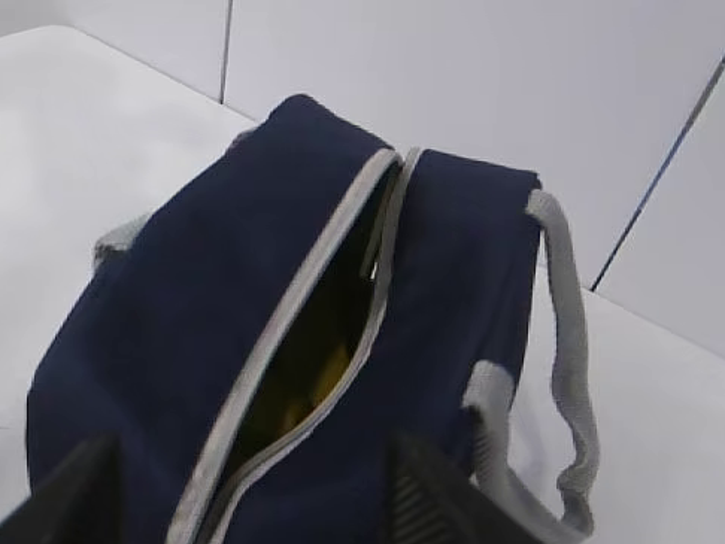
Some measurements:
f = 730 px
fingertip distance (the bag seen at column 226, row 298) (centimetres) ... 10.7
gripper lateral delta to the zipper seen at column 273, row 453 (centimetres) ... 0.8 to the right
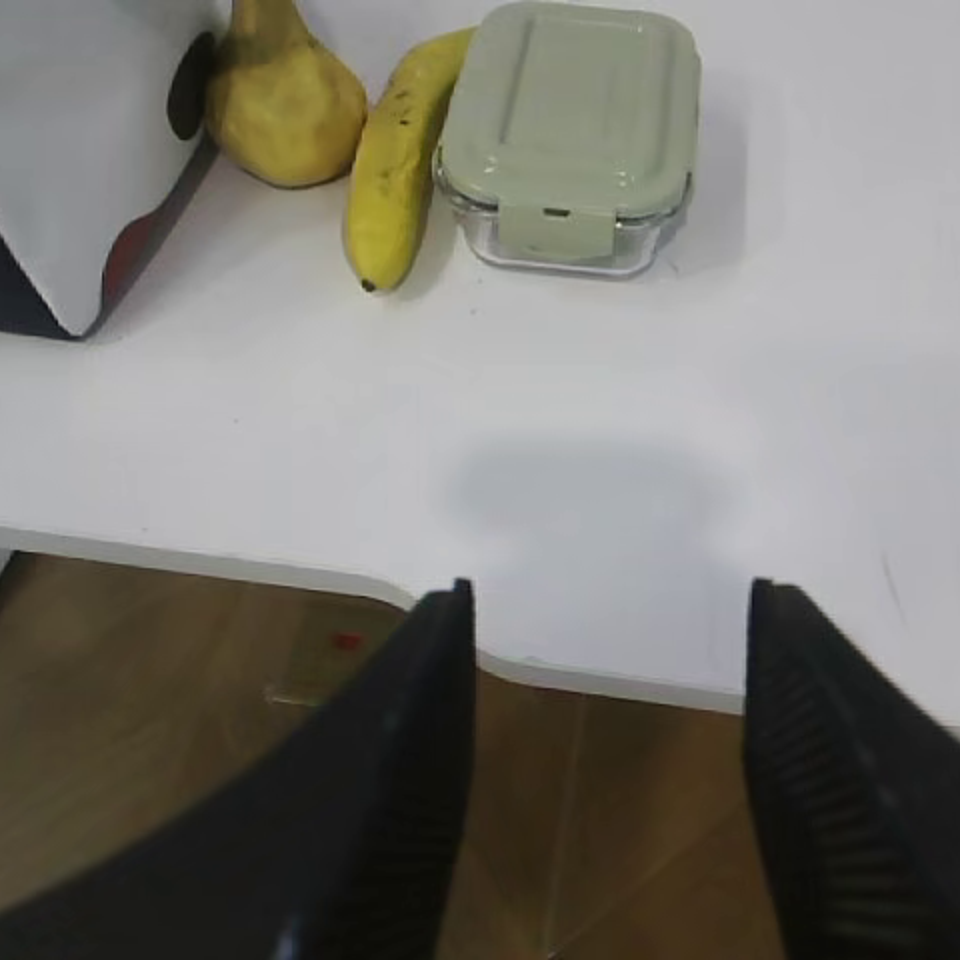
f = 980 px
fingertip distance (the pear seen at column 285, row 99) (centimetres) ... 37.1
